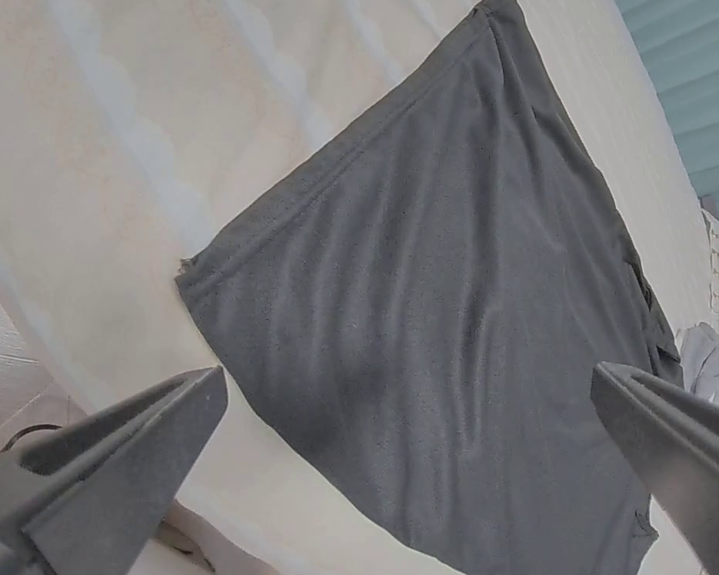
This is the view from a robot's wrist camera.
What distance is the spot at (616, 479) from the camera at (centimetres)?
37.7
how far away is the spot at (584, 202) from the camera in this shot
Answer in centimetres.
35.9
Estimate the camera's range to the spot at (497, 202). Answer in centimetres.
26.6
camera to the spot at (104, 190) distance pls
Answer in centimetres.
12.9
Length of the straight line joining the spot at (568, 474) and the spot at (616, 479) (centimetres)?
12.9
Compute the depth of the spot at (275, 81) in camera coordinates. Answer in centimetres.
16.9
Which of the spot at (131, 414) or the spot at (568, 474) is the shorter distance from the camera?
spot at (131, 414)
